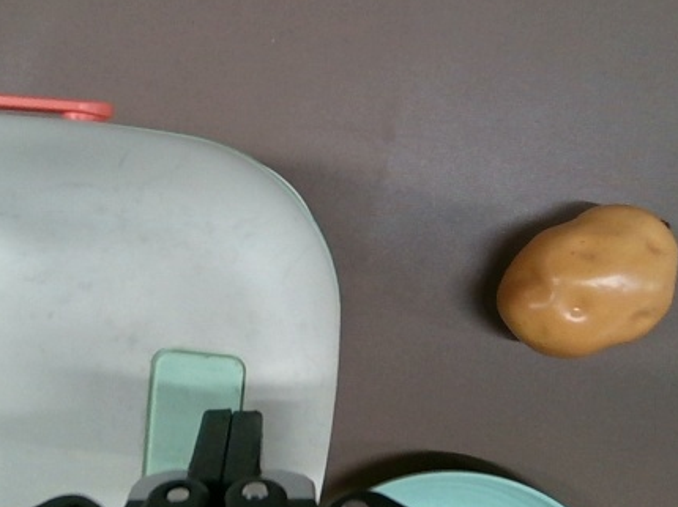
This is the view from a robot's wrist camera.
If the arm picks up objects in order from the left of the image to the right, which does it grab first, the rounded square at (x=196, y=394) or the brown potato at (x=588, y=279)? the rounded square
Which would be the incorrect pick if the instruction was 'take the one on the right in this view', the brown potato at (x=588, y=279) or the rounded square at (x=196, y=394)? the rounded square
